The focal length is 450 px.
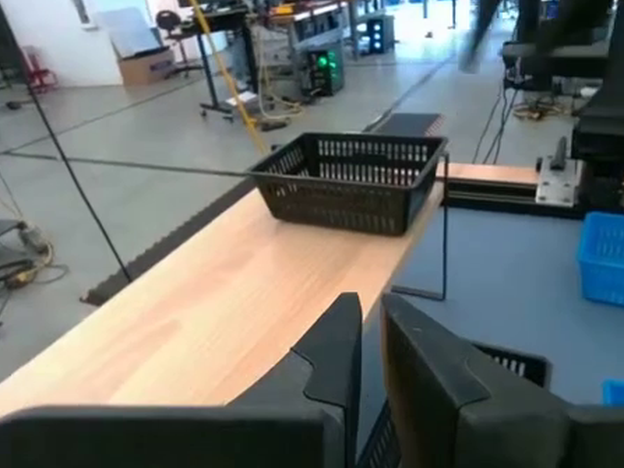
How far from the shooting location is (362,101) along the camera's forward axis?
4.312m

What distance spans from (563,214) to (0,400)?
674 mm

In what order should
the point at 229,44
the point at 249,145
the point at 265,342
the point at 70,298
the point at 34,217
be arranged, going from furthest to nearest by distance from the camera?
1. the point at 229,44
2. the point at 249,145
3. the point at 34,217
4. the point at 70,298
5. the point at 265,342

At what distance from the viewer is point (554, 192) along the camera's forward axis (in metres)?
0.665

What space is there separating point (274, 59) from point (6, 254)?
3.113 meters

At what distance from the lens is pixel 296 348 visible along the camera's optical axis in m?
0.078

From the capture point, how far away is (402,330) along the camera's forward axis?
0.276ft

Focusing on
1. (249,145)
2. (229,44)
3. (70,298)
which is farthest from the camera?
(229,44)

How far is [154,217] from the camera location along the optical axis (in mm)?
2911

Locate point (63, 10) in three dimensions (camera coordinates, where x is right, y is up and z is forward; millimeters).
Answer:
(-2887, 2597, 5333)

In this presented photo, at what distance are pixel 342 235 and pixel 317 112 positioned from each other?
3963 mm

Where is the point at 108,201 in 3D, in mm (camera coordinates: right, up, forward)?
(-1419, 223, 3190)

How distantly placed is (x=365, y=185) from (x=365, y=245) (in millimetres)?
51

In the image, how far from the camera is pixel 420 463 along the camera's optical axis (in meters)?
0.075

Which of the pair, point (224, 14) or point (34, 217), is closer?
point (34, 217)

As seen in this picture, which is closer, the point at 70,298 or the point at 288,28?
the point at 70,298

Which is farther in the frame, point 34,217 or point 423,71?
point 423,71

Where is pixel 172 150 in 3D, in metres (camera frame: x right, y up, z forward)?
(-1.199, 0.720, 3.932)

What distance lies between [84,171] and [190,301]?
13.021 ft

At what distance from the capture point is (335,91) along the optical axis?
188.80 inches

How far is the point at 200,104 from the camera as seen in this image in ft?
16.900

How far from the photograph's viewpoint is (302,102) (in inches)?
178.97

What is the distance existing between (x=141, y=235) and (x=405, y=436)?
2833mm
